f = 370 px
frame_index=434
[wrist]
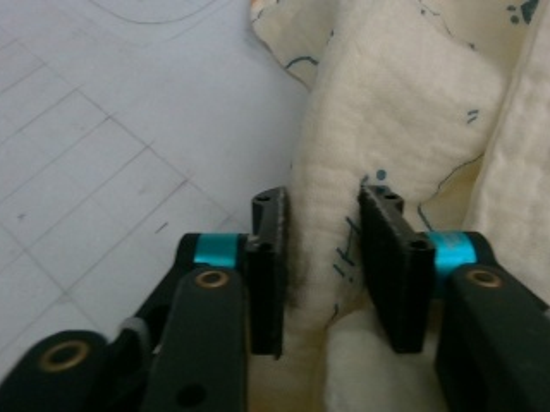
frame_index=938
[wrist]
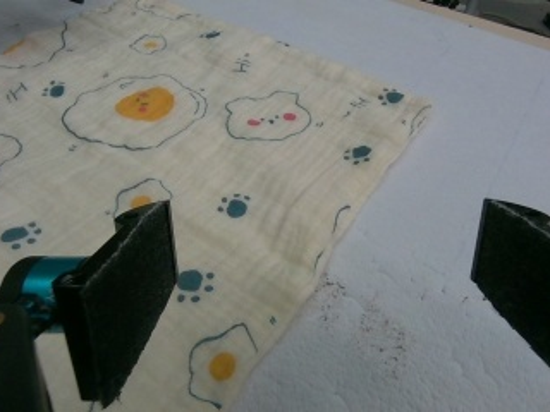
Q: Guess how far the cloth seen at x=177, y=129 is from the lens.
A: 22.5 cm.
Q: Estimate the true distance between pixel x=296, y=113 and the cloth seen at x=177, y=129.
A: 7.3 cm.
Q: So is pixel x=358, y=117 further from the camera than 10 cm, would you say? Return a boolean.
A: True
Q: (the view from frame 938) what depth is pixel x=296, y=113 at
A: 23.5 cm.
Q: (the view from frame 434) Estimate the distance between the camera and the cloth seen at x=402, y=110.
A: 10.6 cm.
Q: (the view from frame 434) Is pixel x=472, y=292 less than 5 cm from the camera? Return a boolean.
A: False
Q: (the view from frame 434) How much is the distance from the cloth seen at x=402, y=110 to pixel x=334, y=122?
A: 2.3 cm.
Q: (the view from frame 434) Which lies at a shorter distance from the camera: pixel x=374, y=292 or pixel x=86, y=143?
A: Pixel x=374, y=292.
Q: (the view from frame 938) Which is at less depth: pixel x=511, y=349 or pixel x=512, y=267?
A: Pixel x=512, y=267.
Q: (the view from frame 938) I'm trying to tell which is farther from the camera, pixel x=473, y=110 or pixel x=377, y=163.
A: Pixel x=473, y=110.
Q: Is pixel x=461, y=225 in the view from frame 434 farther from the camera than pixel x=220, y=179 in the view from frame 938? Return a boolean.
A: False
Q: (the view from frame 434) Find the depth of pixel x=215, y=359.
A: 5.1 cm.
